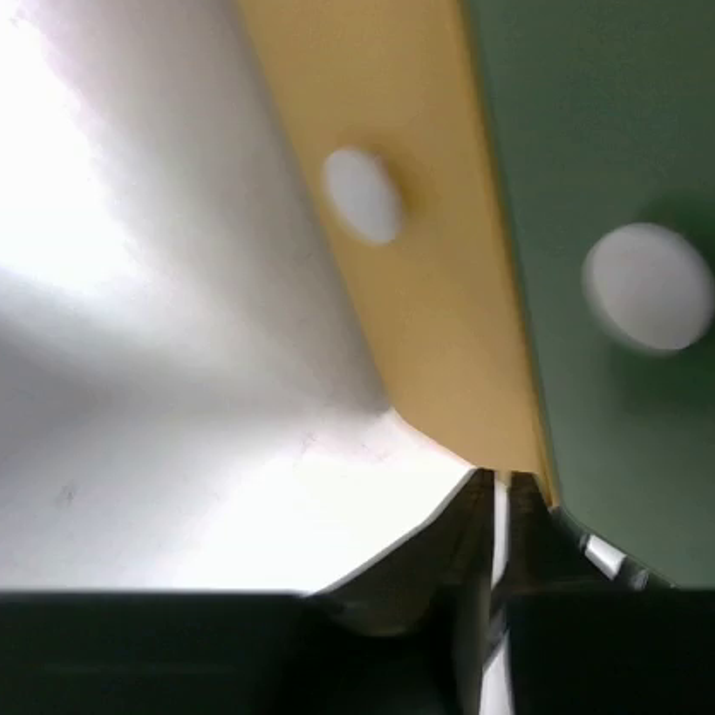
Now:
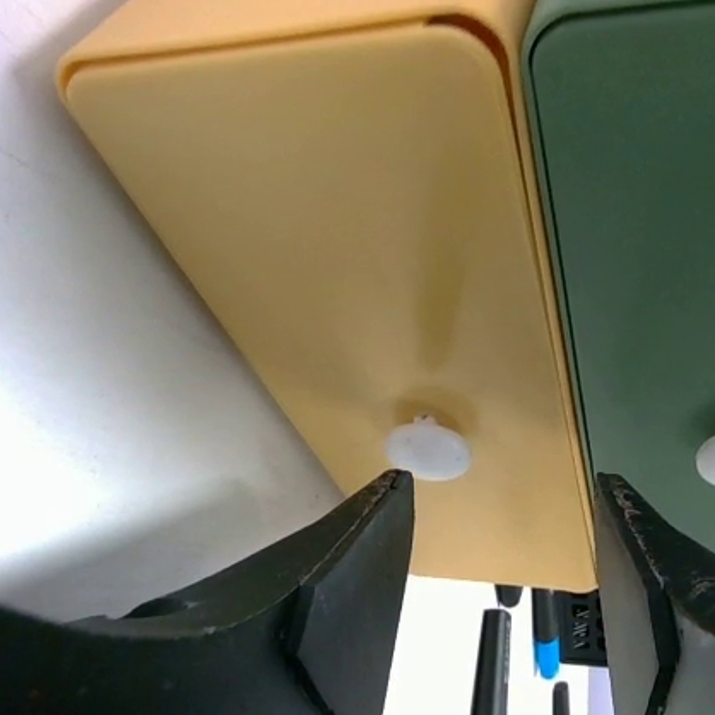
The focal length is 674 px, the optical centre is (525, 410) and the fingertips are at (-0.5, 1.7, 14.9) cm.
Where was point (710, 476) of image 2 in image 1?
[612, 311]
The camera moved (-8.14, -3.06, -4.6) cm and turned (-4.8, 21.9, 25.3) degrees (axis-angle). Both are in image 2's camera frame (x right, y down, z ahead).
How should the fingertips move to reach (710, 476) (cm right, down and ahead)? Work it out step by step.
In image 1: (612, 311)
Lens distortion: small
Without the rotation = (612, 311) rotated by (4.8, -21.9, -25.3) degrees = (290, 278)
Disparity in x = 290 - 710 = -420 px
Pixels from centre = 290 - 525 = -235 px
Depth = (focal length * move right - pixels from centre * move ahead) / disparity = (674 * (-8.14) - (-235) * (-4.6)) / (-420) = (-5486.36 - 1081) / (-420) = -6567.36 / (-420) = 15.6 cm
Right of the camera = (x - centre x) * depth / focal length = (710 - 525) * 15.6 / 674 = 4.3 cm
Down from the camera = (y - centre y) * depth / focal length = (476 - 410) * 15.6 / 674 = 1.5 cm
From the fingertips = (right, down, depth) - fingertips = (4.3, 1.5, 15.6) - (-0.5, 1.7, 14.9) = (4.8, -0.2, 0.7) cm
Would the fingertips close on that exact spot? maybe
